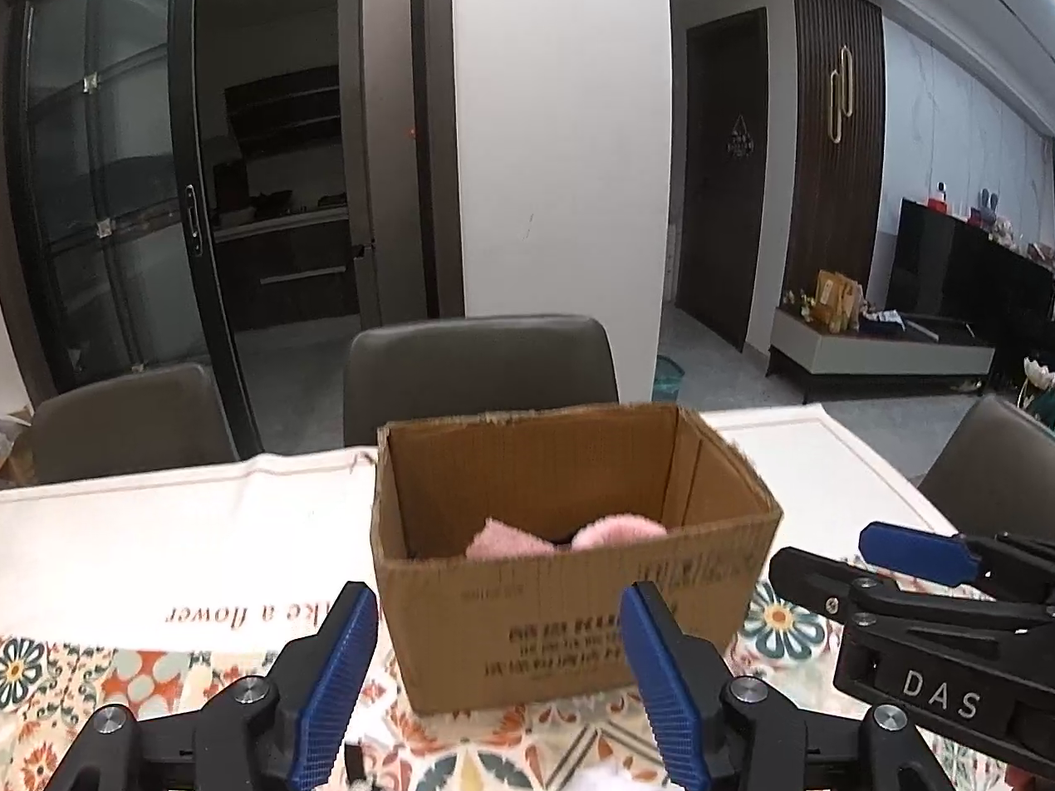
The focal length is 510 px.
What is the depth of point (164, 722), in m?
0.07
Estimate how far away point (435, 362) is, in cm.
68.0
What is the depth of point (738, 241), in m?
2.62
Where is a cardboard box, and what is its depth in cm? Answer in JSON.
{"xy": [483, 632], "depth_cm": 27.6}
